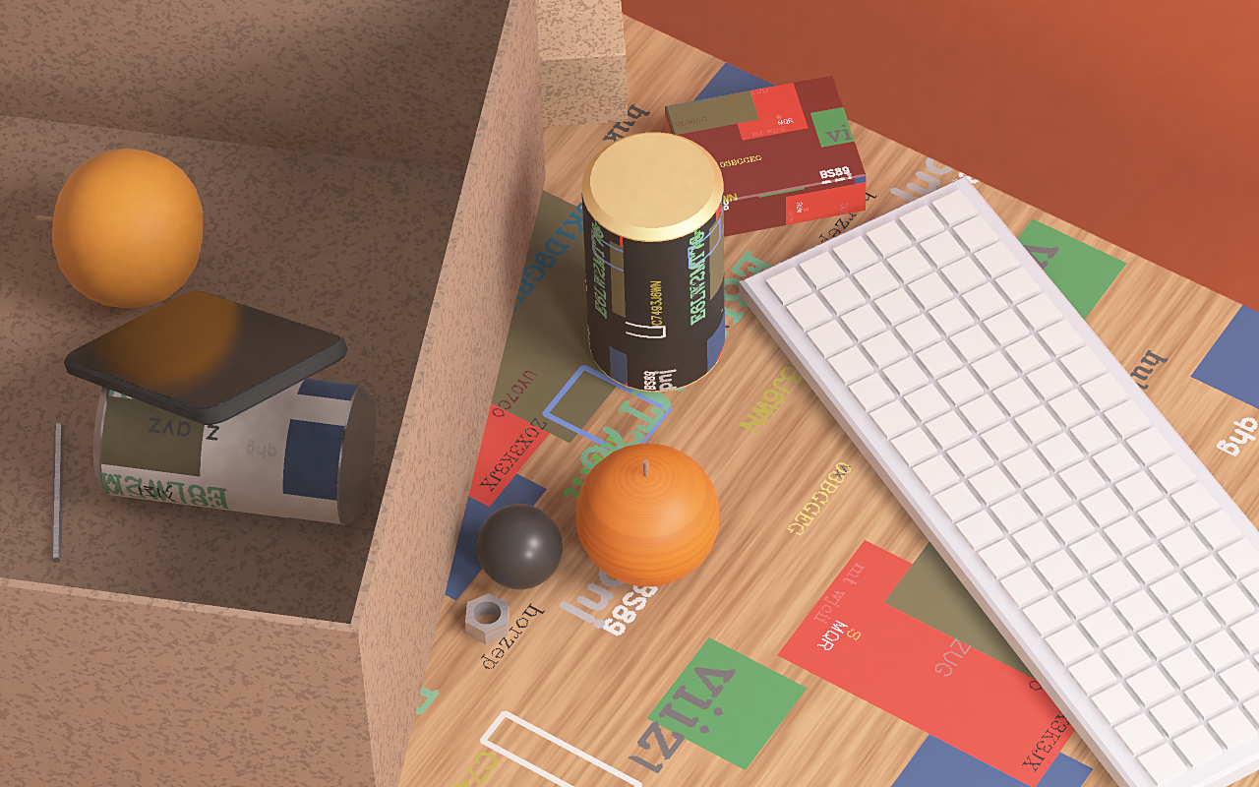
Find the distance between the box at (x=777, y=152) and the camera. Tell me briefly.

The camera is separated from the box at (x=777, y=152) by 8.0 feet.

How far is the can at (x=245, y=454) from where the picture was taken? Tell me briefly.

The z-distance from the camera to the can at (x=245, y=454) is 7.5 feet.

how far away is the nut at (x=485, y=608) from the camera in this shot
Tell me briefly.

In camera coordinates, the nut at (x=485, y=608) has a depth of 7.5 feet.

